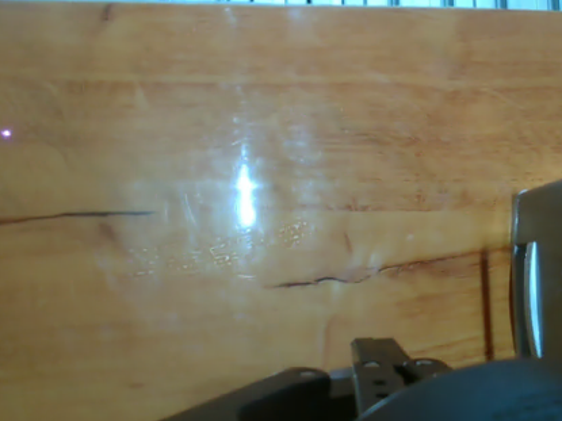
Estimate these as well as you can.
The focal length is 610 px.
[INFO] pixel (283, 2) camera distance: 19.4 in
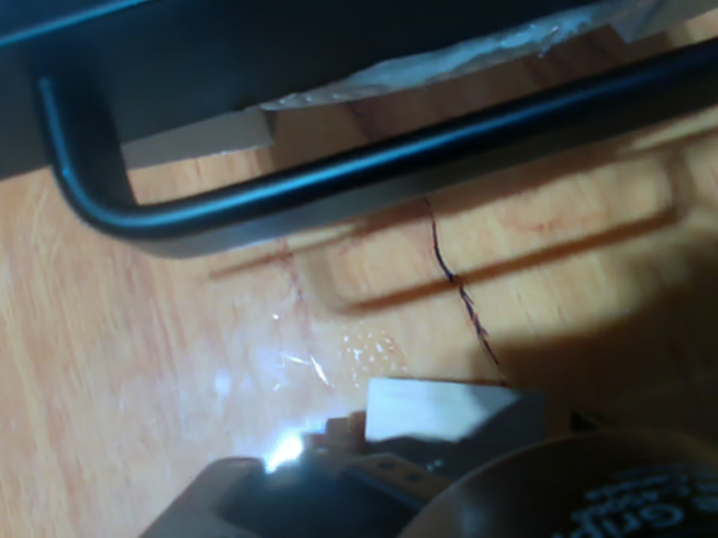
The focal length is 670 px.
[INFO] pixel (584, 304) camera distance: 9.7 in
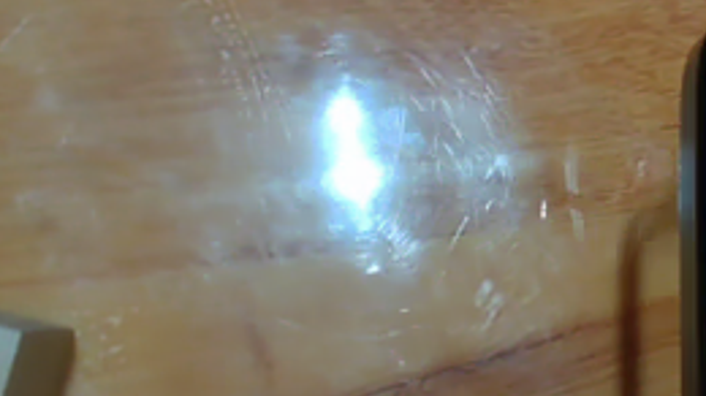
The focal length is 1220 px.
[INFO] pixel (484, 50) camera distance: 14.8 in
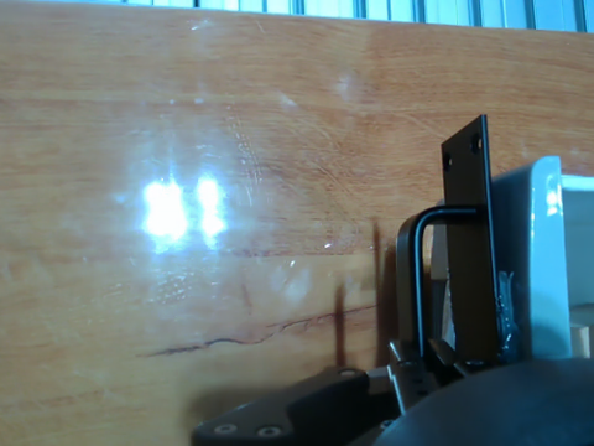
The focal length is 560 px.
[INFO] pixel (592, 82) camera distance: 16.6 in
